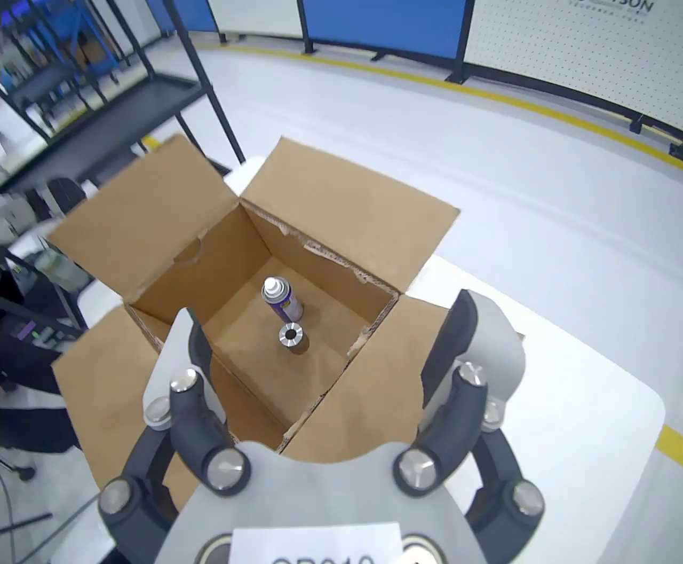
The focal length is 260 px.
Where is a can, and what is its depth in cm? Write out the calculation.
Position in the image: (276, 290)
Opposite edges: (272, 308), (292, 290)
Size in the image = √((292 - 272)² + (308 - 290)²) = 27 px
Actual size ≈ 4.0 cm
Distance from the camera = focal length · actual size / size in the image = 260 · 4.0 / 27 = 38.5 cm
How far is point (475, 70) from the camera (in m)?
1.745
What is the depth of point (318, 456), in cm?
22.4
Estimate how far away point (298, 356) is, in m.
0.430
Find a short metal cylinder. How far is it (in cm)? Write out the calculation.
Position in the image: (292, 337)
Opposite edges: (284, 325), (302, 353)
Size in the image = √((302 - 284)² + (353 - 325)²) = 33 px
Actual size ≈ 5.3 cm
Distance from the camera = focal length · actual size / size in the image = 260 · 5.3 / 33 = 41.8 cm
